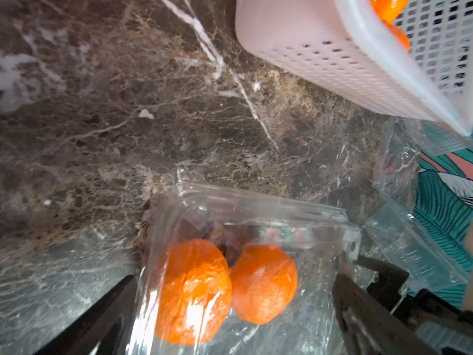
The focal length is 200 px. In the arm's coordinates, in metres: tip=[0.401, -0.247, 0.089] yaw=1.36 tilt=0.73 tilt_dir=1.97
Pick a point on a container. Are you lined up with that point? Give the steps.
Container: at (261, 215)
Going straight down, the gripper lands at: (201, 256)
Offset right in the image ≈ 0.086 m
Offset up in the image ≈ 0.001 m
Image right, in the arm's axes = (cos(yaw), sin(yaw)) = (cos(1.36), sin(1.36)) = (0.209, 0.978)
Image up, in the arm's axes = (-sin(yaw), cos(yaw)) = (-0.978, 0.209)
Move = offset right × image right + offset up × image up = 0.086 × (0.209, 0.978) + 0.001 × (-0.978, 0.209) = (0.017, 0.084) m
New position = tip + move = (0.401, -0.247) + (0.017, 0.084) = (0.418, -0.163) m
Length of the move = √(0.017² + 0.084²) = 0.086 m
Lined up (within 0.02 m)? 0.086 ≥ 0.02, so no
